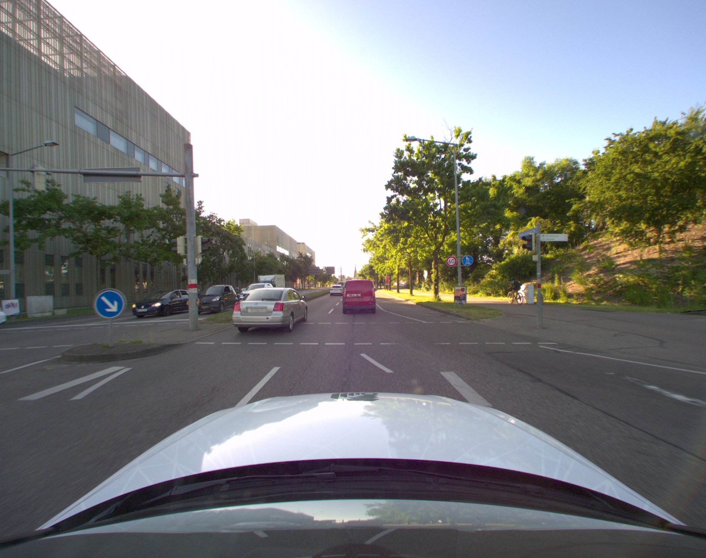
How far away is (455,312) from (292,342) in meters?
9.27

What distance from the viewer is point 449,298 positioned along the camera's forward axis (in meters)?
25.1

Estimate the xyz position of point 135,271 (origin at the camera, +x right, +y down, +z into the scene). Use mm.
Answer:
(-26391, -934, 34684)

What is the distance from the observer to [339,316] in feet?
45.6

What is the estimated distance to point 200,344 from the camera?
750 centimetres

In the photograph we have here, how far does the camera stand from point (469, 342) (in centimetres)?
761

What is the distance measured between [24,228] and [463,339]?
98.2 feet

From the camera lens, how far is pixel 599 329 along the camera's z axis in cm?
903

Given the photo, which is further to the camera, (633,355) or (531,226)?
(531,226)

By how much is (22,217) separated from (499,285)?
3496 cm

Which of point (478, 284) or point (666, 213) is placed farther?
point (478, 284)

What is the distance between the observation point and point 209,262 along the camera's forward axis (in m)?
38.2

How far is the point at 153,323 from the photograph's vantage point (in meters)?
12.4

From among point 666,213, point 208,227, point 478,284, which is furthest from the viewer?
point 208,227

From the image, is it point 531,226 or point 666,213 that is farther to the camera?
point 531,226

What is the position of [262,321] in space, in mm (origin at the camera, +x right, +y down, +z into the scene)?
(-2545, 1173, 7994)

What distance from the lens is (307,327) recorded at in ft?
34.2

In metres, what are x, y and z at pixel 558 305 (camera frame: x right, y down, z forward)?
(11.00, 1.41, 15.49)

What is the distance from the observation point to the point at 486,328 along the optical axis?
9990mm

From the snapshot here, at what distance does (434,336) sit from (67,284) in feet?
112

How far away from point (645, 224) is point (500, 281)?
9.43 meters

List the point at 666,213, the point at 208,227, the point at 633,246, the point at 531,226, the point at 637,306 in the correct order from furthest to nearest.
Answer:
the point at 208,227, the point at 531,226, the point at 633,246, the point at 666,213, the point at 637,306

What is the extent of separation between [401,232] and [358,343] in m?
17.8
